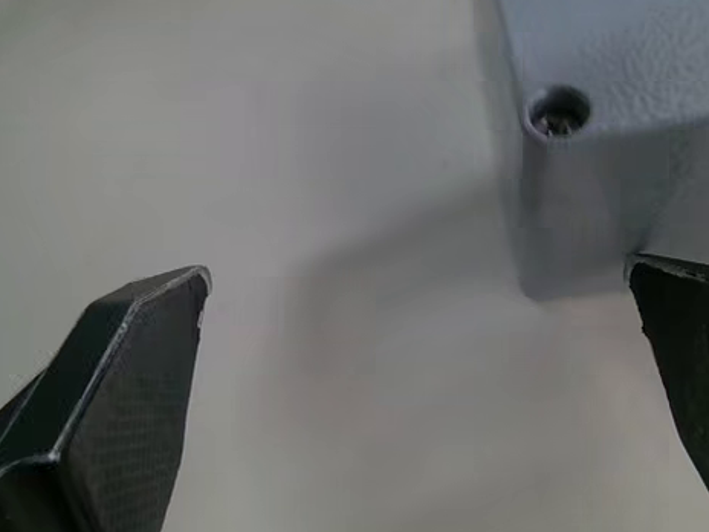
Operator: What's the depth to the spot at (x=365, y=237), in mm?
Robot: 135 mm.
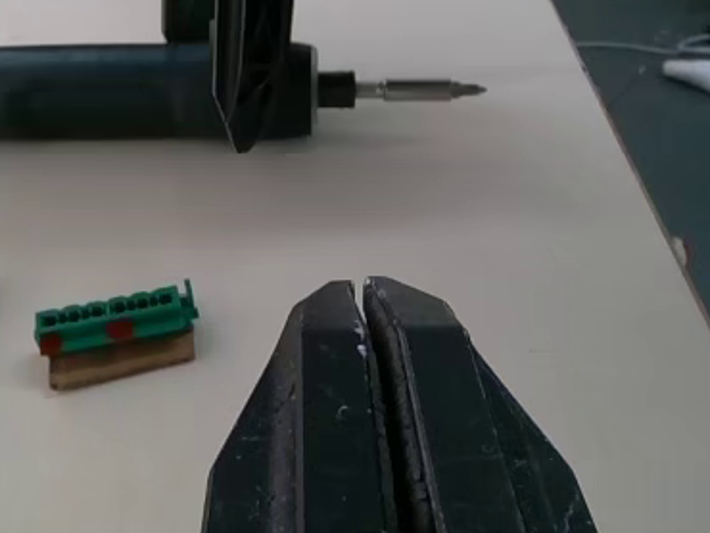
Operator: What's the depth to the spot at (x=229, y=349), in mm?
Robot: 225 mm.
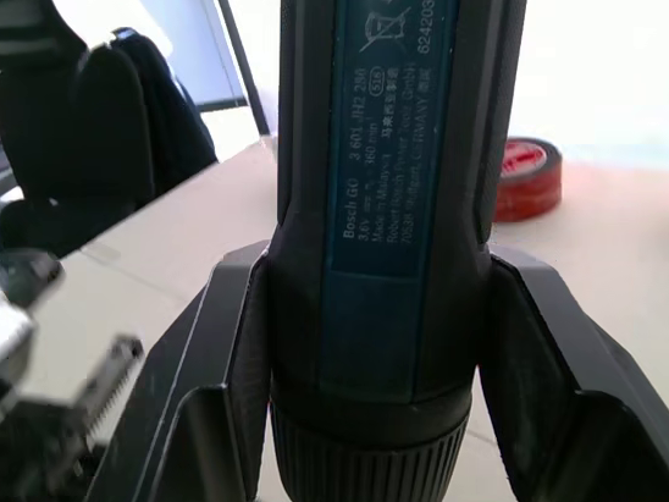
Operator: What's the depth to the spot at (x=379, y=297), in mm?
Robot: 72 mm.
